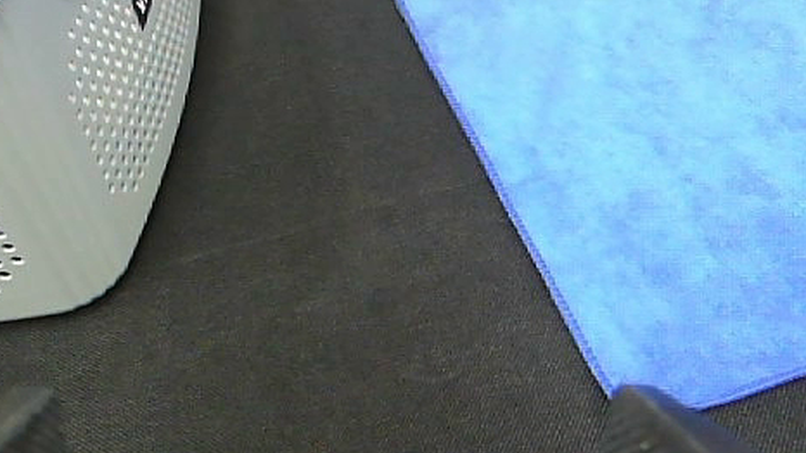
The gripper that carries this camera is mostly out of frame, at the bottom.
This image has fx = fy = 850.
<question>How far away is the basket near (9,177) from the hand's fingertips? Reply in plain English.</question>
<answer>That's about 293 millimetres.</answer>
